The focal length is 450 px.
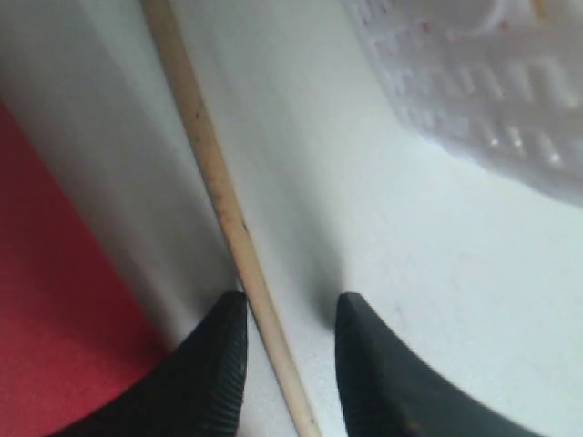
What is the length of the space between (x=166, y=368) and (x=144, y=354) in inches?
1.50

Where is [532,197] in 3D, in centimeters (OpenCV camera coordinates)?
(6.5, -0.1, 12.2)

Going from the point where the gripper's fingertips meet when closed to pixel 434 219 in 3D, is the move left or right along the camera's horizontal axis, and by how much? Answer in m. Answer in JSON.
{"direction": "right", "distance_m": 0.037}

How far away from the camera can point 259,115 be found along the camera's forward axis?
11.0 cm

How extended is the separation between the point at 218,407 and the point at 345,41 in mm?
84

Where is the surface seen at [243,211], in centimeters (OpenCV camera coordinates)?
(-1.2, 0.3, 11.4)

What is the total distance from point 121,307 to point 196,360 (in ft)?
0.12

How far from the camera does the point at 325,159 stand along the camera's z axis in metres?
0.11

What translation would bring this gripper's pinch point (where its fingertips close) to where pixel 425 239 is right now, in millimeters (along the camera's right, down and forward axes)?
(35, -23, 1)

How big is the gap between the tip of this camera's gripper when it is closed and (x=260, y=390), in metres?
0.02

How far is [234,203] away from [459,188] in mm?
59

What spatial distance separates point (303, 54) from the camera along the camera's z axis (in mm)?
108

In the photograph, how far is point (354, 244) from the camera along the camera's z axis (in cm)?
11.9

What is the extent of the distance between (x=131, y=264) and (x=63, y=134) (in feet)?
0.11

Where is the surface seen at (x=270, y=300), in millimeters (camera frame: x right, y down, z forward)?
(-5, 26, 119)

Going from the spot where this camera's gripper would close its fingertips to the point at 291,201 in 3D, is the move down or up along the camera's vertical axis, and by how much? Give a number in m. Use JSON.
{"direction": "up", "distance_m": 0.034}

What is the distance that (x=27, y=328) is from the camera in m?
0.11

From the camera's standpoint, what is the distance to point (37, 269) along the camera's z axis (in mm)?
106

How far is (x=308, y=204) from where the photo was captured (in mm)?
115

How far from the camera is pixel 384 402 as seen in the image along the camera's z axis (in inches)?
2.74

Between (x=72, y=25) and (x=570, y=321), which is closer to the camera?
(x=72, y=25)

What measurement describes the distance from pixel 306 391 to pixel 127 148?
0.08 meters

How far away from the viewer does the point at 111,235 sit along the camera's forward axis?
0.362 feet

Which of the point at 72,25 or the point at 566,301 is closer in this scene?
the point at 72,25
